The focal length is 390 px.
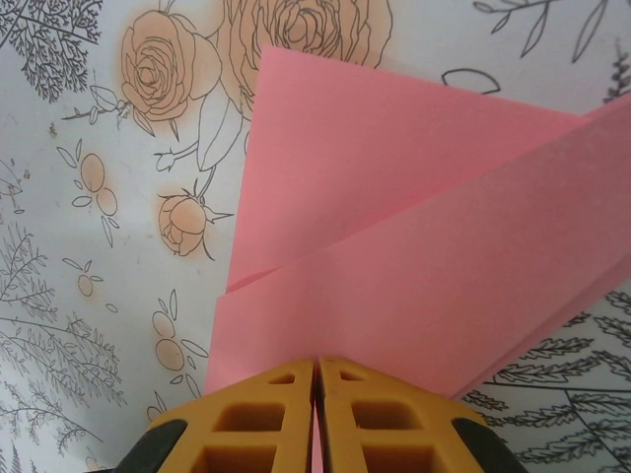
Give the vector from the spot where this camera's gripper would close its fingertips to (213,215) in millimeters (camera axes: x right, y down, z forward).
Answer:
(-27, -39, 5)

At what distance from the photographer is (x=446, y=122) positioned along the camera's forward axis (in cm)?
6.7

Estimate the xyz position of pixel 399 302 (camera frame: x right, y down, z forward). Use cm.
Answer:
(1.7, 1.3, 7.8)

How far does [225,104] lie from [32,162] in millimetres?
90

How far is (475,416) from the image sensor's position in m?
0.065

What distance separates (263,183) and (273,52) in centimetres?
2.7

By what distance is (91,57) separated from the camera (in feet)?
0.353

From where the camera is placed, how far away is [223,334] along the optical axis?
0.106 m

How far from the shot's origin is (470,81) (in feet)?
0.210

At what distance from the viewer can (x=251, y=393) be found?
0.239 feet

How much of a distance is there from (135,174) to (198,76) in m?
0.036

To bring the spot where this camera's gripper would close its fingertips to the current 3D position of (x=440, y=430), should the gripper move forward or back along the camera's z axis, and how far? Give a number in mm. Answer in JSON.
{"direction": "back", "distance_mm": 32}

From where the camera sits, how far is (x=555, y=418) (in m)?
0.070

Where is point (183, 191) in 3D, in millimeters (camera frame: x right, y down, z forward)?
(-35, -12, 102)

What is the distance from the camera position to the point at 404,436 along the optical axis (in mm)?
60

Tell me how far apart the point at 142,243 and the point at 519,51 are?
4.12 inches

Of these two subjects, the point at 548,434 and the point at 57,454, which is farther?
the point at 57,454

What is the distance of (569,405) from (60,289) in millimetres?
161

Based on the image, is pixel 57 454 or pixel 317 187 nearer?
pixel 317 187

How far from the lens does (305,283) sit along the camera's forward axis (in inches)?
3.48

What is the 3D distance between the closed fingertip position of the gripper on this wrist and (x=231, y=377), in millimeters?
29

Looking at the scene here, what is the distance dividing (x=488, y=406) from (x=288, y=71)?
78 mm

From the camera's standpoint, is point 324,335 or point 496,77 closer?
point 496,77

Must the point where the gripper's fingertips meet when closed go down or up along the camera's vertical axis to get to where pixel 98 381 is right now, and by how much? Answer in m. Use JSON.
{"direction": "down", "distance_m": 0.022}

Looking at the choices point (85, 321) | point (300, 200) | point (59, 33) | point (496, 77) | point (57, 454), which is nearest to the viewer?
point (496, 77)

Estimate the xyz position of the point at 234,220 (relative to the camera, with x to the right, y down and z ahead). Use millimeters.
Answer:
(-20, -4, 96)

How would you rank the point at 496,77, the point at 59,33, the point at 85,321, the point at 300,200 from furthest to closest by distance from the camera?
the point at 85,321
the point at 59,33
the point at 300,200
the point at 496,77
